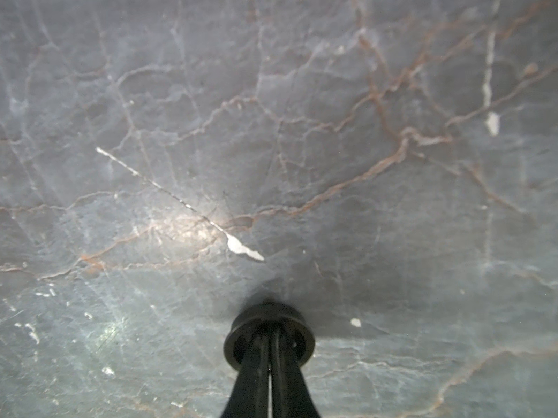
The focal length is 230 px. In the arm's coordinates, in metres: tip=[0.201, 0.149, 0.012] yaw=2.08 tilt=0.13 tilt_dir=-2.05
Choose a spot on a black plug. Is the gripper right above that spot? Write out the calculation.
Black plug: at (269, 320)
Where the gripper would land: (281, 328)
Offset right in the picture ≈ -0.005 m
Offset up in the picture ≈ 0.011 m
Picture right, in the arm's axes = (cos(yaw), sin(yaw)) = (cos(2.08), sin(2.08)) = (-0.487, 0.873)
Picture up, in the arm's axes = (-sin(yaw), cos(yaw)) = (-0.873, -0.487)
Move = offset right * picture right + offset up * picture up = -0.005 * (-0.487, 0.873) + 0.011 * (-0.873, -0.487) = (-0.007, -0.010) m
Goal = tip + move = (0.201, 0.149) + (-0.007, -0.010) = (0.194, 0.139) m
Distance to move = sqrt((-0.007)^2 + (-0.010)^2) = 0.012 m
Lined up (within 0.02 m)? 0.012 < 0.02, so yes
